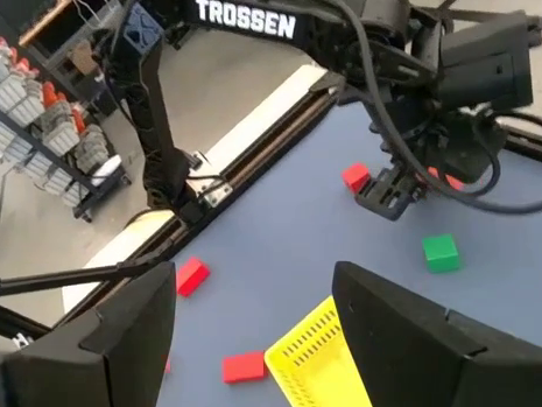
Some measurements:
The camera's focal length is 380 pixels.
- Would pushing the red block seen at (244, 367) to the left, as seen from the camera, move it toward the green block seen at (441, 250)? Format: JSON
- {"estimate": "no"}
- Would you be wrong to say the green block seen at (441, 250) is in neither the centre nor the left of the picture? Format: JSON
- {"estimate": "no"}
